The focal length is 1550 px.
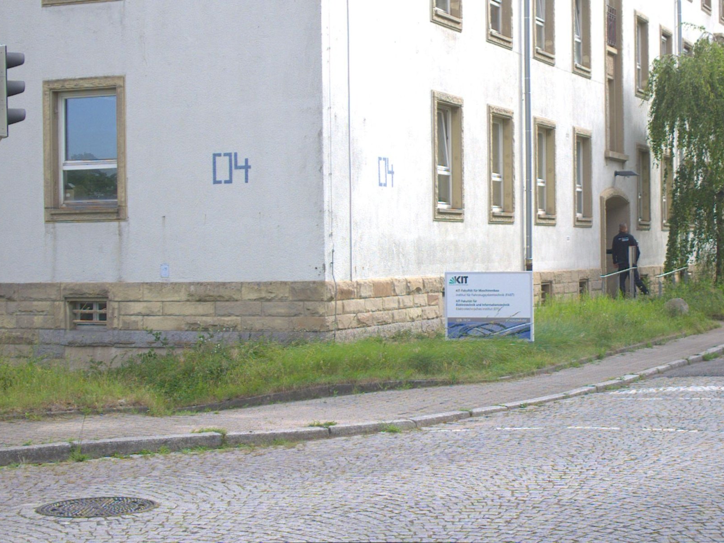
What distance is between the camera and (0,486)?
11121mm

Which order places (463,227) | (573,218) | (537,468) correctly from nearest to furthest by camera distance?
(537,468)
(463,227)
(573,218)

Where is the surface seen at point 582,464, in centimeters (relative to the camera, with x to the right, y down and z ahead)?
(162, 141, 1142)

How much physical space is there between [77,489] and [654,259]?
104 ft

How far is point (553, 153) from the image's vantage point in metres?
33.6

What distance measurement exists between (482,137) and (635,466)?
1786 centimetres

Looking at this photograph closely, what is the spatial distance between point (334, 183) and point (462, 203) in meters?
5.78

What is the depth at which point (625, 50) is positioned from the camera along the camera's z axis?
38529mm

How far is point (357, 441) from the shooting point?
14252 mm

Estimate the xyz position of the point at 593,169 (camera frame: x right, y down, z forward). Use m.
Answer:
(5.42, -2.38, 36.30)

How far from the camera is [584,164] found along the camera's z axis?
34.9m

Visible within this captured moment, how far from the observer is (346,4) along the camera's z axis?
23.3 metres

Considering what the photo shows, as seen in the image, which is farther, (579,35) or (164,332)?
(579,35)

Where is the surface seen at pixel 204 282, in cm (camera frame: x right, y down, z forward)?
(-243, 17, 2394)

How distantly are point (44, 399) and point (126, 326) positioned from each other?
31.3 ft

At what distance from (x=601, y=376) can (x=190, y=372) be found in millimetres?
5692

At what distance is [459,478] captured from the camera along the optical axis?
35.5ft

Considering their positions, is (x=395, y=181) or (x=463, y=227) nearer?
(x=395, y=181)

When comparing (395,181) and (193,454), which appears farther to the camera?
(395,181)

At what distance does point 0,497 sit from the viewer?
10440mm

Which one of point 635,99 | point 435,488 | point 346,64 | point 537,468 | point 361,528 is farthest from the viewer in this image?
point 635,99

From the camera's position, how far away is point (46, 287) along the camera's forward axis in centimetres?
2511

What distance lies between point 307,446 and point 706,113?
1092 inches
